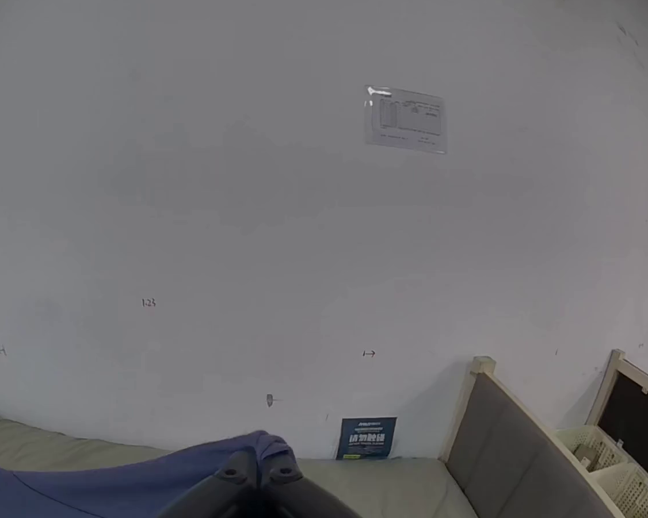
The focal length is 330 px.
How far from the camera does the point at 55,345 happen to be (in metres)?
0.751

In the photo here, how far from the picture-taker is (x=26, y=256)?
2.328ft

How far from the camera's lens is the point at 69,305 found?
748 mm

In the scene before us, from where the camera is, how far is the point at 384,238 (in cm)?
84.3

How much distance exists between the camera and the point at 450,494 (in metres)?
0.697

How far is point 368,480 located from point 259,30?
1.263m

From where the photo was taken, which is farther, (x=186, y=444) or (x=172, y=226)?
(x=186, y=444)

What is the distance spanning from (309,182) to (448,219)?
37.9 centimetres

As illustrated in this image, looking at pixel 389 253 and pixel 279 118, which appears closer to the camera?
pixel 279 118

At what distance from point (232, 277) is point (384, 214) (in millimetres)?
418

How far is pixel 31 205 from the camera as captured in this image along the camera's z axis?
0.696m

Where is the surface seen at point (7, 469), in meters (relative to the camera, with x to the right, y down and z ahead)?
(-0.895, 0.573, 0.480)

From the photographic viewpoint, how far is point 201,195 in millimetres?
770

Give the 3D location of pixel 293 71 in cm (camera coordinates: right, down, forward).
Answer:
(-5.9, -48.3, 75.8)

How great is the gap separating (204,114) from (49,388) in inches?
39.27

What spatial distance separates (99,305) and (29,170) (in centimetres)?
48.3

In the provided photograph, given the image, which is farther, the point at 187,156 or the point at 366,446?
the point at 366,446

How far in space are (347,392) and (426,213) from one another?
21.32 inches

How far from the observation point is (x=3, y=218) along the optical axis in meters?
0.682

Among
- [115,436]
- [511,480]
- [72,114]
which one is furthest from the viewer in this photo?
[115,436]

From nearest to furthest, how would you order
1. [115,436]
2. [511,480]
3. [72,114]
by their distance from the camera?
[511,480] < [72,114] < [115,436]

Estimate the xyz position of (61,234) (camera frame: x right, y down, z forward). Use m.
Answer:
(-0.728, -0.103, 0.722)

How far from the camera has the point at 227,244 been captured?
79.3 centimetres
